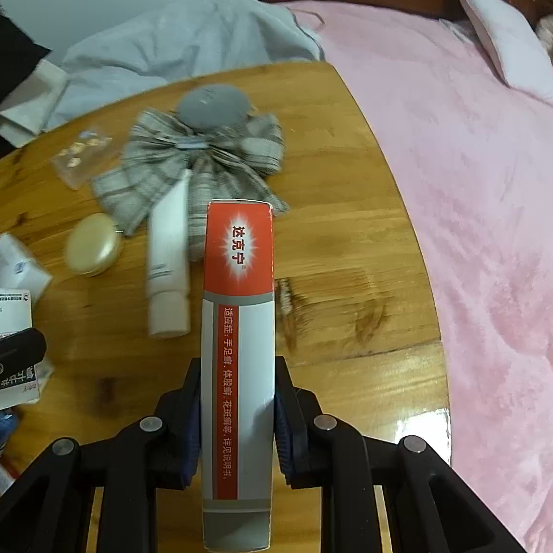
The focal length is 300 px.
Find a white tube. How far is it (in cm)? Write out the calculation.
Position in the image: (168, 241)
Opposite edges: (147, 253), (187, 253)
Span in pixels = 187 − 147 = 40 px
Real span ≈ 2.7 cm
Distance from the camera = focal length × real span / span in pixels = 300 × 2.7 / 40 = 20.2 cm
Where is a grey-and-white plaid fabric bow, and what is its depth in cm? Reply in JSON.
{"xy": [228, 161], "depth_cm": 20.2}
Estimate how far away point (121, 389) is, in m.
0.184
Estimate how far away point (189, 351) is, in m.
0.183
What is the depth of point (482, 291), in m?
0.267
